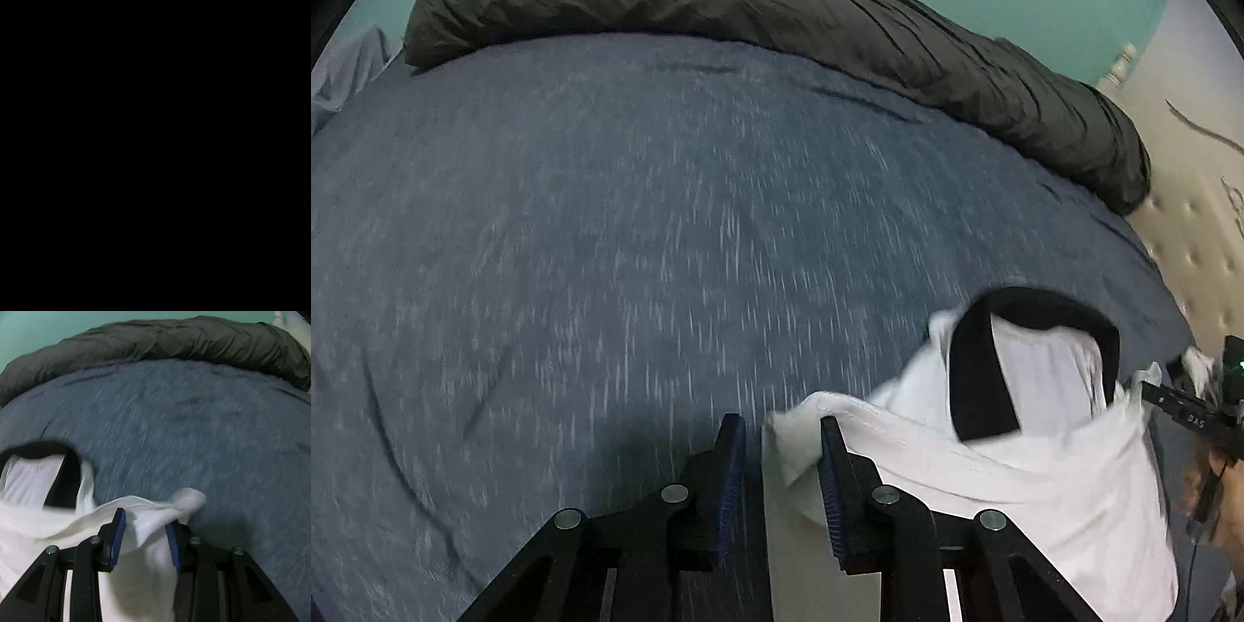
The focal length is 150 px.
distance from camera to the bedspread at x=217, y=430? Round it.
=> Approximately 22 centimeters.
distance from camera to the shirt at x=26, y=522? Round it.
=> Approximately 13 centimeters.
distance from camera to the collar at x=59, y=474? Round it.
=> Approximately 15 centimeters.
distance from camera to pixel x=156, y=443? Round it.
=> Approximately 21 centimeters.
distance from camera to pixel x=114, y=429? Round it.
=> Approximately 23 centimeters.
